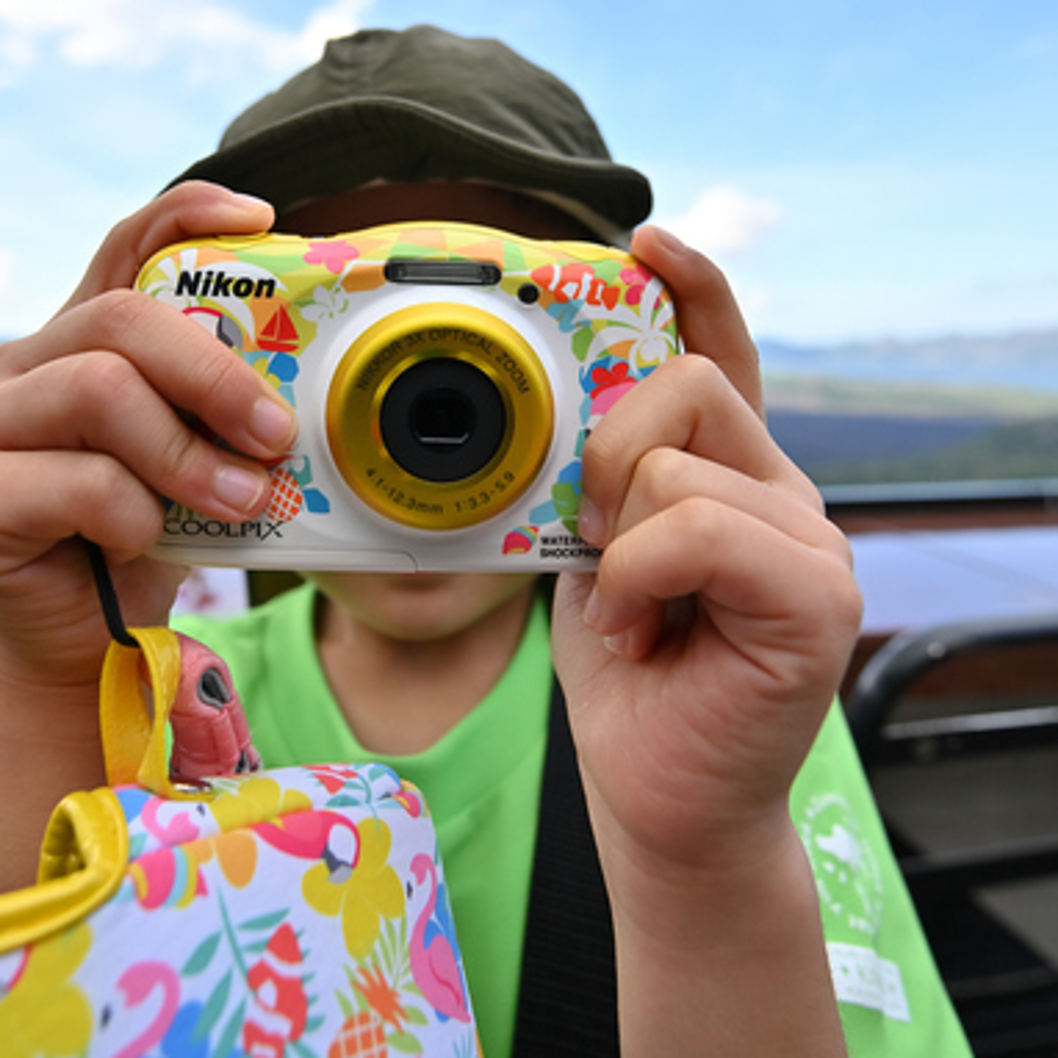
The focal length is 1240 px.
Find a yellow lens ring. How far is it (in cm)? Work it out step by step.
Pixel: (419, 350)
Endpoints: (361, 502), (513, 328)
Apparent size = √((513 - 361)² + (502 - 328)²) = 231 px
Actual size ≈ 4.8 cm
Distance from the camera = focal length × actual size / apparent size = 1240 × 4.8 / 231 = 25.8 cm
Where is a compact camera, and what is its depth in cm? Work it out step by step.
Pixel: (419, 389)
Endpoints: (170, 510), (674, 350)
Apparent size = √((674 - 170)² + (510 - 350)²) = 529 px
Actual size ≈ 11.1 cm
Distance from the camera = focal length × actual size / apparent size = 1240 × 11.1 / 529 = 26.0 cm
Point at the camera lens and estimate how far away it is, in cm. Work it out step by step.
Pixel: (441, 419)
Endpoints: (383, 414), (502, 427)
Apparent size = √((502 - 383)² + (427 - 414)²) = 120 px
Actual size ≈ 2.5 cm
Distance from the camera = focal length × actual size / apparent size = 1240 × 2.5 / 120 = 25.8 cm
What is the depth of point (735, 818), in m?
0.238
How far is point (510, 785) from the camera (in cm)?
33.8
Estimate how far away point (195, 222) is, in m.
0.275
